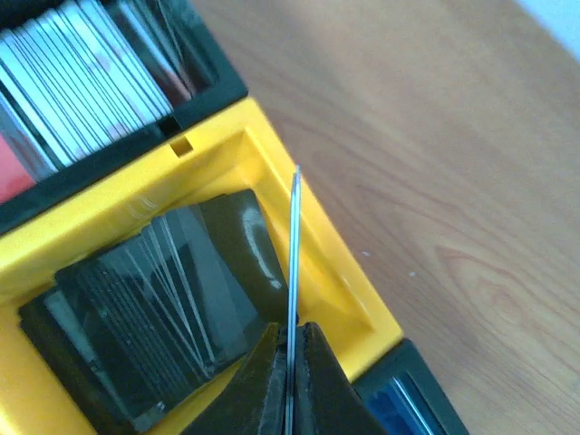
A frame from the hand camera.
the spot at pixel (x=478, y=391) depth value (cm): 24.3
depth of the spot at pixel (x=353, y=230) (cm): 23.1
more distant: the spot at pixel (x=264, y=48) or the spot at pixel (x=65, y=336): spot at pixel (x=264, y=48)
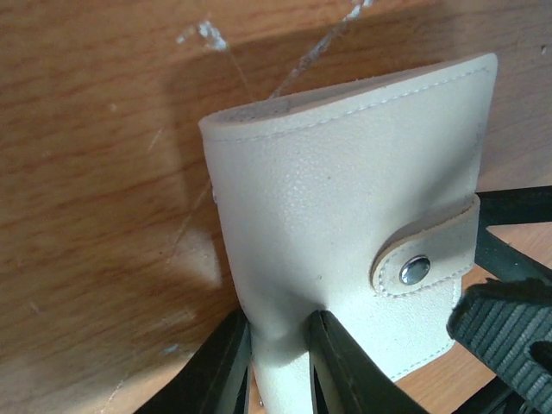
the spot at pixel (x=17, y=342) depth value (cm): 6.7
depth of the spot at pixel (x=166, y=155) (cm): 6.8
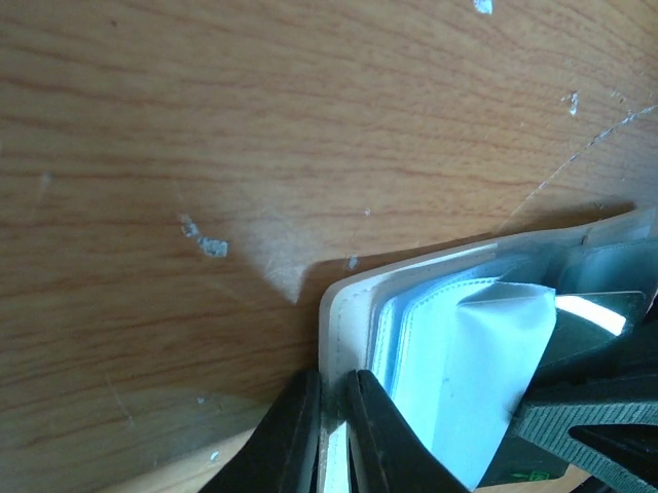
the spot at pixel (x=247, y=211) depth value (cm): 7.1
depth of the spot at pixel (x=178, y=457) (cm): 8.3
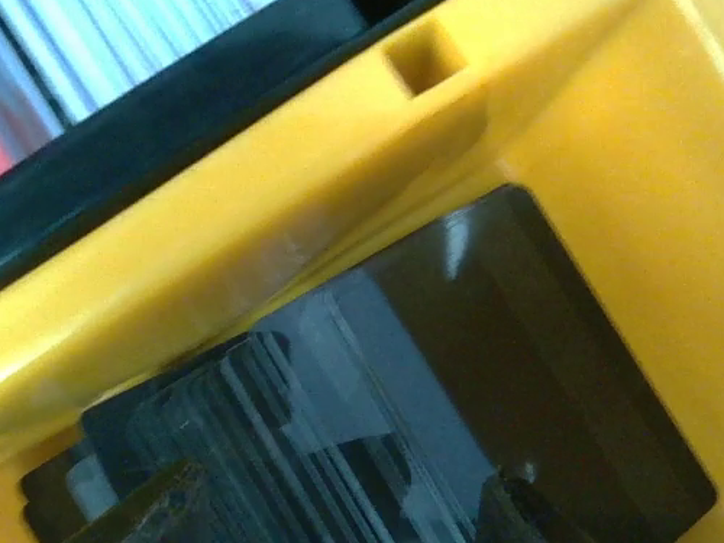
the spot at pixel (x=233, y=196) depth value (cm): 6.7
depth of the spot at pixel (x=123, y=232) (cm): 6.7
